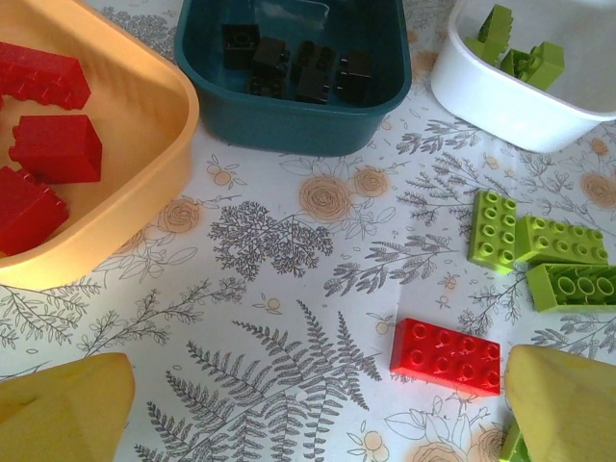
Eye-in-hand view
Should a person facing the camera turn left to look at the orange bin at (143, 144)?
No.

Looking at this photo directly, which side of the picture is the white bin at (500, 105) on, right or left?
Right.

